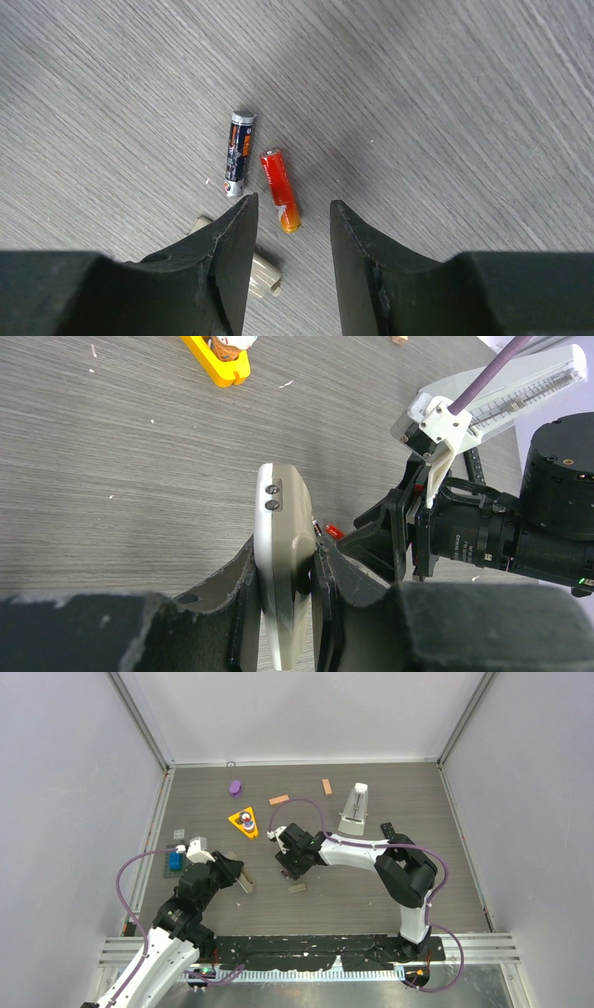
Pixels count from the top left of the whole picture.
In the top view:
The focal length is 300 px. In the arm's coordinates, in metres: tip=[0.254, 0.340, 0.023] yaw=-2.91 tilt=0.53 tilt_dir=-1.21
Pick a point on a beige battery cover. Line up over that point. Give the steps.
Beige battery cover: at (265, 275)
Going straight down, the gripper lands at: (292, 199)
Error right in the image ≈ -0.016 m
Error up in the image ≈ -0.046 m
Image right, in the arm's axes = (cos(yaw), sin(yaw)) = (cos(-2.91), sin(-2.91)) = (-0.973, -0.230)
Image up, in the arm's axes = (-sin(yaw), cos(yaw)) = (0.230, -0.973)
Move = error right × image right + error up × image up = -0.016 × (-0.973, -0.230) + (-0.046) × (0.230, -0.973) = (0.005, 0.048) m
New position = tip + move = (0.254, 0.340) + (0.005, 0.048) = (0.259, 0.388) m
Distance to move = √(0.005² + 0.048²) = 0.048 m
Already lined up (within 0.02 m)? 0.048 ≥ 0.02, so no
